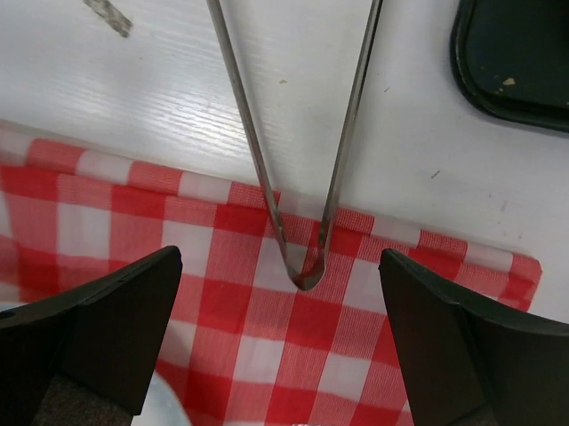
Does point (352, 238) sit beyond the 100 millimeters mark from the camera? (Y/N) Y
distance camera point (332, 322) around 215 millimeters
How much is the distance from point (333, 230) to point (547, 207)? around 129 millimeters
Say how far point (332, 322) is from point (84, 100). around 196 millimeters
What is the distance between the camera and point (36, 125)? around 200 millimeters
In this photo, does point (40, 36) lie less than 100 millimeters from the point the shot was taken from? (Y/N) N
